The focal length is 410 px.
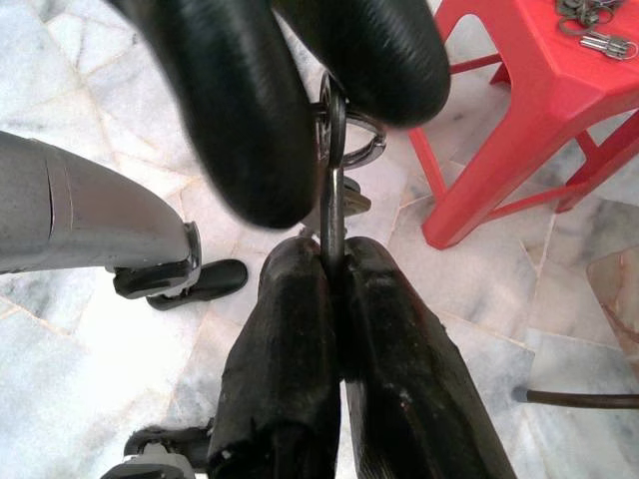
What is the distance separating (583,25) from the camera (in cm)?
46.1

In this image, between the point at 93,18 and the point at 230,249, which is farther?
the point at 93,18

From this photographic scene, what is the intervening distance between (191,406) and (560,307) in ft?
2.476

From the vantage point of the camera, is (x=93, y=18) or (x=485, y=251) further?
(x=93, y=18)

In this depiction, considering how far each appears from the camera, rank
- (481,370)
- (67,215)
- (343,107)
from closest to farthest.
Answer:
(343,107) → (67,215) → (481,370)

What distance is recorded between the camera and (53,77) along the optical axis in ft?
3.120

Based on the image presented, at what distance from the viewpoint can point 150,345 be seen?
76.3cm

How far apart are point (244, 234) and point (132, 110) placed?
16.14 inches

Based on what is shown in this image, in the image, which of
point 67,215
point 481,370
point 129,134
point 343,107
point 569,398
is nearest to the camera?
point 343,107

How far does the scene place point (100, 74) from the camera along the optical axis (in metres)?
0.955

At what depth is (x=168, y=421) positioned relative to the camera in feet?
2.367

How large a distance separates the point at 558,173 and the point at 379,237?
0.439m

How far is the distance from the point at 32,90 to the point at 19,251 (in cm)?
92.1

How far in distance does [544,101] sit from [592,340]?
0.572 m

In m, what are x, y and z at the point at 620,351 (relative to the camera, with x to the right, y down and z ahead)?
(0.600, 0.237, 0.791)

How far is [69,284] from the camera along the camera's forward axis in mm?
797

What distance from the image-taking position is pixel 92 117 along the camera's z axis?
3.024ft

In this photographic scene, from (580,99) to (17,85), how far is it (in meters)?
1.142

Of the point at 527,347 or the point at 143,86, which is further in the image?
the point at 143,86

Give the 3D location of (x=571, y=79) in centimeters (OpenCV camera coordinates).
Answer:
(28.1, -17.1, 44.4)

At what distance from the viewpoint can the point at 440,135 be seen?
927mm

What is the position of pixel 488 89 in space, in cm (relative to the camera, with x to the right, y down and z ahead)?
(40.8, -34.6, 96.1)

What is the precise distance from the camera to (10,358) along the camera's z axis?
754 millimetres
